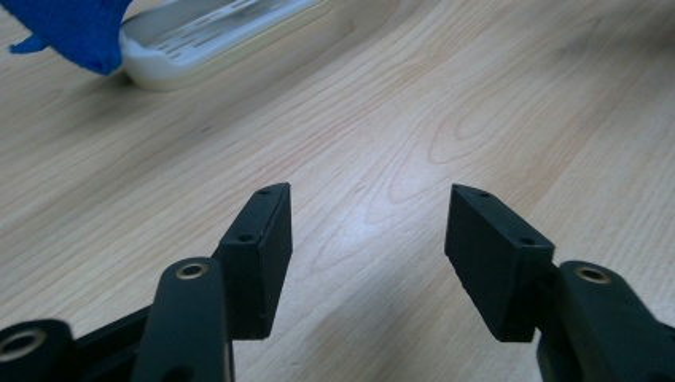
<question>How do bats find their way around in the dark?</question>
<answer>Many bats use echolocation, making sounds and listening for the echoes.</answer>
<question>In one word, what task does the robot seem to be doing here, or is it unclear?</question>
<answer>Unclear</answer>
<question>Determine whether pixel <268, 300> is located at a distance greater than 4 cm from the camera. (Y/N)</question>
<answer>Y</answer>
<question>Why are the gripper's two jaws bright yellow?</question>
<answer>The jaws aren't yellow; they are black.</answer>
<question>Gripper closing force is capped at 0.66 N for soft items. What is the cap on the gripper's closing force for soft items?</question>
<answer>0.66 N</answer>
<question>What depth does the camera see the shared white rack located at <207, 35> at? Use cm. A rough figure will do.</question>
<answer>Estimated at 23 cm.</answer>
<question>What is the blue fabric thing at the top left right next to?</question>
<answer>It is next to a pale, shallow tray with slots.</answer>
